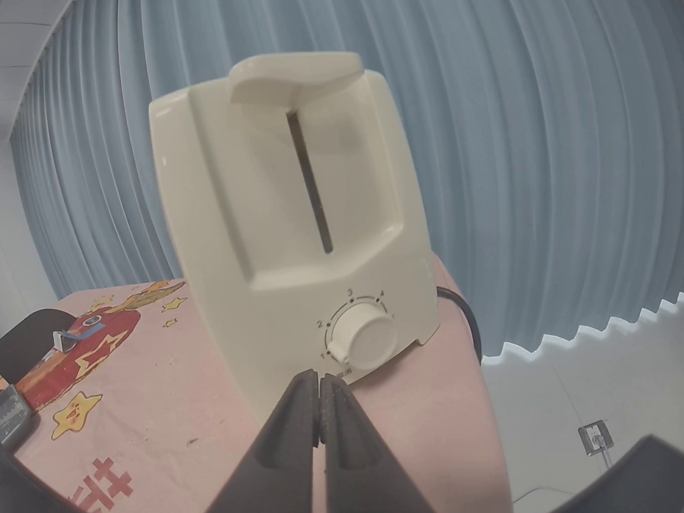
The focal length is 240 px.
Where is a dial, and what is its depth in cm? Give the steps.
Pixel: (361, 338)
Opposite edges: (338, 362), (387, 312)
Span in the image = sqrt((387 - 338)^2 + (362 - 312)^2) = 70 px
Physical span: about 3.1 cm
Distance from the camera = focal length * physical span / span in the image = 240 * 3.1 / 70 = 10.6 cm
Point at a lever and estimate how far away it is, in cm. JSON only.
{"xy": [297, 75], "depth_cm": 7.6}
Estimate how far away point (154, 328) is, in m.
0.249
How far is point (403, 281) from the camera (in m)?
0.123
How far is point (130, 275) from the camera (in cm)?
128.9
